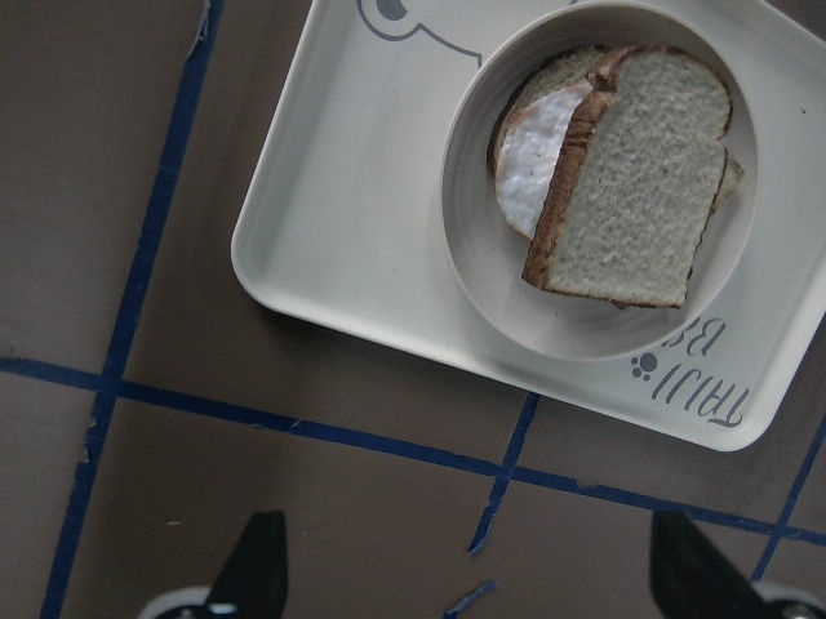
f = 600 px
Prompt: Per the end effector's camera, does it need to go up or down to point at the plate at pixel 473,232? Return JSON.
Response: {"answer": "up"}

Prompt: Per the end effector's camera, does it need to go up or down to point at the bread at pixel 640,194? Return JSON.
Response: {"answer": "up"}

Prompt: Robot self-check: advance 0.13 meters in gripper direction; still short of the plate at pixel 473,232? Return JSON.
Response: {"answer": true}

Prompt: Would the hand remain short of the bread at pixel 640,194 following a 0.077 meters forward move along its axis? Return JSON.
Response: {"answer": true}

